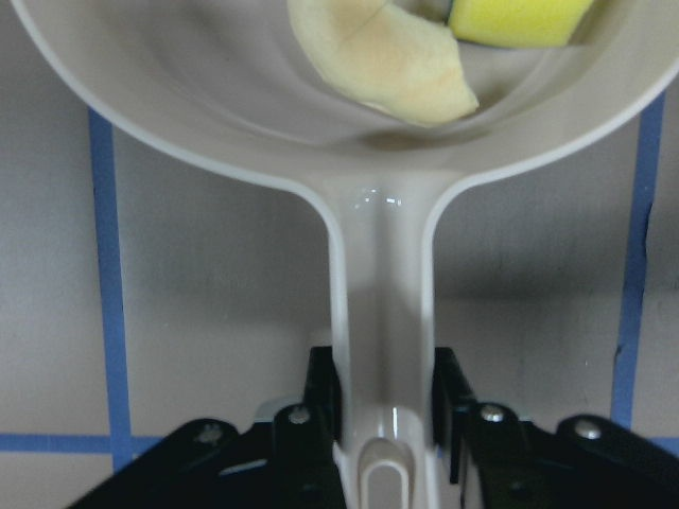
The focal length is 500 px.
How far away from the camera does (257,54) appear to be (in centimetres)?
19.0

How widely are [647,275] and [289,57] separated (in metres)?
0.184

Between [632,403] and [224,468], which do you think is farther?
[632,403]

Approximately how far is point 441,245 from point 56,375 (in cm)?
18.9

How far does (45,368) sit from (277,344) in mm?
109

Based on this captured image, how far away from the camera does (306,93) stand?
0.194 m

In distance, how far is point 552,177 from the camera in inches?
8.63

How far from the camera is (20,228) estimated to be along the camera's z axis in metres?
0.221

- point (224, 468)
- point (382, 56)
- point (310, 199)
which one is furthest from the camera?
point (382, 56)

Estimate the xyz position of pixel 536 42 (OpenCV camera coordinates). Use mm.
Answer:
(71, -79, 186)

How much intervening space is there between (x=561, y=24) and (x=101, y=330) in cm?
23.0

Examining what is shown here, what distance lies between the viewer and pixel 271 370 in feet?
0.760

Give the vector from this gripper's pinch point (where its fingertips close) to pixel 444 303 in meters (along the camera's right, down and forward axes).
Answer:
(0.032, -0.015, 0.068)

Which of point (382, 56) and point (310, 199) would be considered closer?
point (310, 199)

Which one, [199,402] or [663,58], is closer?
[663,58]

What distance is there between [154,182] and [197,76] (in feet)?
0.182

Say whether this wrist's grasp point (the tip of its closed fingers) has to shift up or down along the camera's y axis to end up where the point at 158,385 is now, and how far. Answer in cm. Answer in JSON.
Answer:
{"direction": "down", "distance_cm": 2.3}

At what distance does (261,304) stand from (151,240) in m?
0.057

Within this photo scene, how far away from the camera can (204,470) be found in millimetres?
96

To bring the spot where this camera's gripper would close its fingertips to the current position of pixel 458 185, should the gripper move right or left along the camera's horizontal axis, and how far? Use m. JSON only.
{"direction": "right", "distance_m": 0.020}

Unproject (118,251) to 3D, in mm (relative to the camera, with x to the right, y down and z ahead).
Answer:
(-103, -1, 223)

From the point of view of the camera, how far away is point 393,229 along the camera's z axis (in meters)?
0.147

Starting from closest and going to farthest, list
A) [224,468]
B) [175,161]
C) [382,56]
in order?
[224,468], [382,56], [175,161]

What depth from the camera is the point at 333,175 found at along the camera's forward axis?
0.487 feet

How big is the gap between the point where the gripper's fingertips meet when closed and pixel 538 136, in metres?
0.091

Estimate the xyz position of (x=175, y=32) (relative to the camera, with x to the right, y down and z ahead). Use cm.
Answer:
(-6.4, -8.2, 18.4)

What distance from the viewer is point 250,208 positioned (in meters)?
0.220
